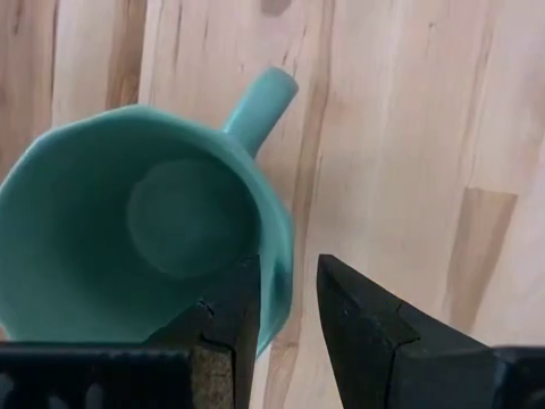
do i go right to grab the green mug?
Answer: no
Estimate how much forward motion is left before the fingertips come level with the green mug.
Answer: 78 mm
